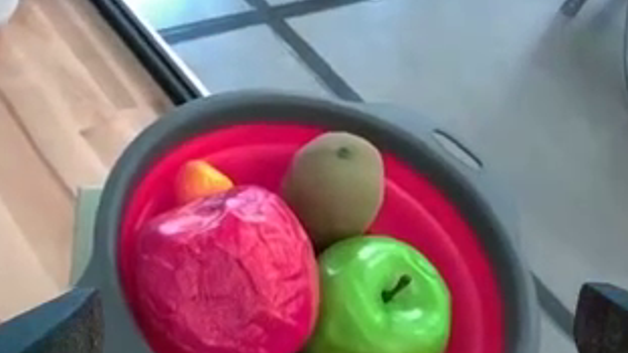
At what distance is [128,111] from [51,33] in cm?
12.2

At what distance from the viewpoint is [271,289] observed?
0.24m

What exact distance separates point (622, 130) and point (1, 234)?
2406 millimetres

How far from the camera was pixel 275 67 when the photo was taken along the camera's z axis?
81.20 inches

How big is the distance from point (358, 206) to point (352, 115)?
0.06 meters

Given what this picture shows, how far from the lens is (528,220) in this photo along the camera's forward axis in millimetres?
1972

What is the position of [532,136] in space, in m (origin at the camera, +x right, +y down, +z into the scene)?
(0.736, -0.135, 2.257)

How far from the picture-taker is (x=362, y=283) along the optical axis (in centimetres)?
29.0

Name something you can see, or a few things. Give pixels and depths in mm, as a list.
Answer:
- red bowl (489,285): 323 mm

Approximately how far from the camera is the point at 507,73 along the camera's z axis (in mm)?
2459

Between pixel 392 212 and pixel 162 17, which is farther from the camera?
pixel 162 17

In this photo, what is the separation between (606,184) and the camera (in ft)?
7.25

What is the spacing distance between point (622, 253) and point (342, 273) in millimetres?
1965

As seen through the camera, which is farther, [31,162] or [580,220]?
[580,220]

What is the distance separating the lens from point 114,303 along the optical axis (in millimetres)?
237

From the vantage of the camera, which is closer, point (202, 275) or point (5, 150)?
point (202, 275)

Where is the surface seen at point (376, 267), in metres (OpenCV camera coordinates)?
(0.028, 0.041, 0.297)

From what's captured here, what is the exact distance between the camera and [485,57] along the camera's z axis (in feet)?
8.15
